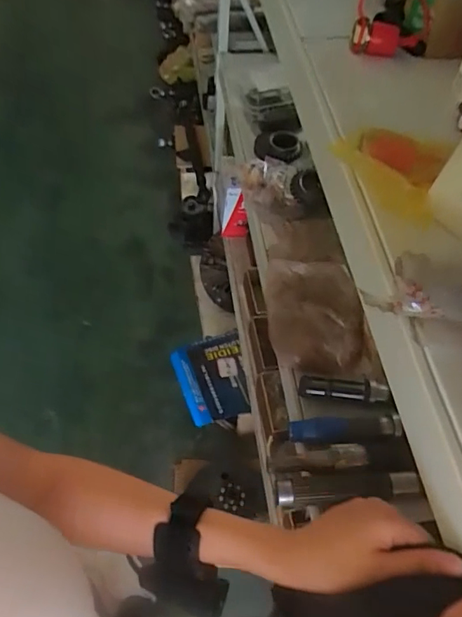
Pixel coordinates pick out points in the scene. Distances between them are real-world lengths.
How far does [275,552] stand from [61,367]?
1466 millimetres

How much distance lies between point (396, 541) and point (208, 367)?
113.3 centimetres

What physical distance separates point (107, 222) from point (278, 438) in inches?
51.14

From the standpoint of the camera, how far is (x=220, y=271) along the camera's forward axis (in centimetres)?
162.8

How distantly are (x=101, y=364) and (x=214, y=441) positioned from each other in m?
0.498

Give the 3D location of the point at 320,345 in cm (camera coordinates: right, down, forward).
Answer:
(14.1, 6.5, 74.8)

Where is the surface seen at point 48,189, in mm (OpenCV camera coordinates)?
(-763, -472, 2033)

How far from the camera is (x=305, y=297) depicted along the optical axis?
81.9 centimetres

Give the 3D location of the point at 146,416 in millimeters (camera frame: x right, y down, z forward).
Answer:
(-284, 373, 1524)

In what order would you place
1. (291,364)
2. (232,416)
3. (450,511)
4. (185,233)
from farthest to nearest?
(185,233) → (232,416) → (291,364) → (450,511)

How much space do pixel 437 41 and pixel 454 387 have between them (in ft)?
1.423

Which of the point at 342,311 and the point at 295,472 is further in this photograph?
the point at 342,311

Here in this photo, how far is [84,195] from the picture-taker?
2.016m

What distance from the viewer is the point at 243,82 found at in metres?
1.208

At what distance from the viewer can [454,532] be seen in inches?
11.66

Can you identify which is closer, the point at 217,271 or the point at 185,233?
the point at 217,271

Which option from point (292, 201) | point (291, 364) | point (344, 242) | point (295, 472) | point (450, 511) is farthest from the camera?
point (292, 201)

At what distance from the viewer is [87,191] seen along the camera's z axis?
2026 millimetres

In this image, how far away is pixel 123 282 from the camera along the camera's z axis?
1802 mm

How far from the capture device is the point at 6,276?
5.711ft

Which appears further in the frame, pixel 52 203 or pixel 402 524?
pixel 52 203

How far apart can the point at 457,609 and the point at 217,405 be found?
43.19 inches

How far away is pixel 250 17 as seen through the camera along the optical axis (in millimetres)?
1304
